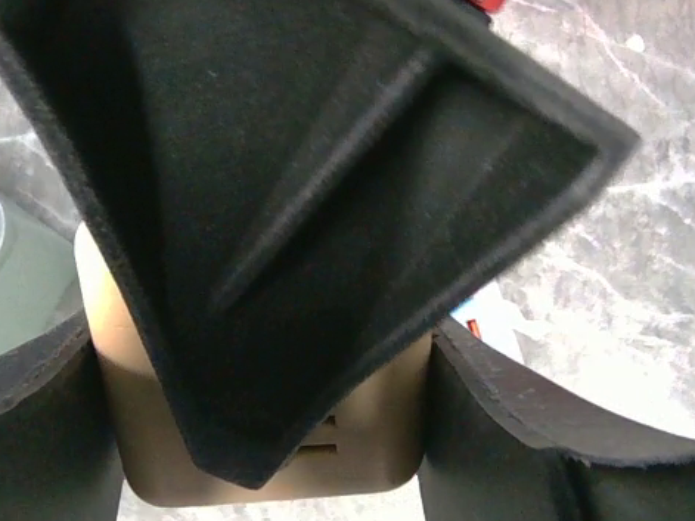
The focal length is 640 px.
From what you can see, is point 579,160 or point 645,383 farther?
point 645,383

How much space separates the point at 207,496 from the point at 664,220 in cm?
32.5

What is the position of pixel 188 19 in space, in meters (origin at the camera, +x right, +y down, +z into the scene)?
(-0.016, -0.025, 0.063)

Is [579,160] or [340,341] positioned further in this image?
[340,341]

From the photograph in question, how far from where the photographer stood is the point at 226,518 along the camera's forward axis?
14.49 inches

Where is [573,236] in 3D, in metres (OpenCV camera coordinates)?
(0.126, -0.014, 0.367)

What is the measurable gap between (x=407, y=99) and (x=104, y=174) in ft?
0.12

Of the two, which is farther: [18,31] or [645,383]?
[645,383]

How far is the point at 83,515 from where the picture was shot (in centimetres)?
10.5

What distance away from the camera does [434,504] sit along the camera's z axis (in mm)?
126

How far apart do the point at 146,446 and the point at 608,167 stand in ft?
0.29

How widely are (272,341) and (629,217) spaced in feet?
1.07

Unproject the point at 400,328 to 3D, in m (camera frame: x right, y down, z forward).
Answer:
(0.006, 0.008, 0.081)

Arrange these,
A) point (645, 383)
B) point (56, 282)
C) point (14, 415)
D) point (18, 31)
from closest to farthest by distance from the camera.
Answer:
point (18, 31), point (14, 415), point (645, 383), point (56, 282)

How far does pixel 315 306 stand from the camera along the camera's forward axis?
8.3 centimetres

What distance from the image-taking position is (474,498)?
98 millimetres

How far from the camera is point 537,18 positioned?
388 millimetres

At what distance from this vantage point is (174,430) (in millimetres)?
110

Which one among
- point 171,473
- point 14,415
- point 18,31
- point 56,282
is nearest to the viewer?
point 18,31

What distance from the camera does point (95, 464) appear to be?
0.11 metres

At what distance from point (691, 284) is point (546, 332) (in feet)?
0.27

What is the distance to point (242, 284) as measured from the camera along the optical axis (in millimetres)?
81

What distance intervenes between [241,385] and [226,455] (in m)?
0.01
